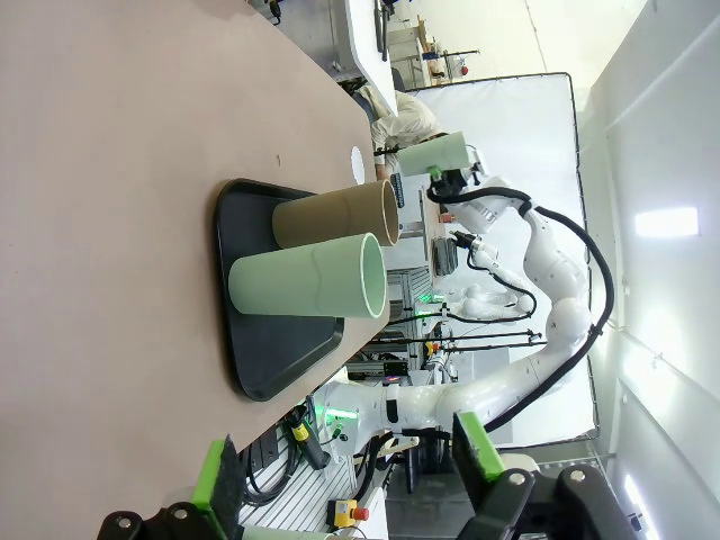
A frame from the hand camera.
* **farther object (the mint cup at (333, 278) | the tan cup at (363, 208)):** the tan cup
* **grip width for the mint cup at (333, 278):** 0.071 m
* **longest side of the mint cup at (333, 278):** 0.174 m
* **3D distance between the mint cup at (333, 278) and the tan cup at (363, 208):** 0.133 m
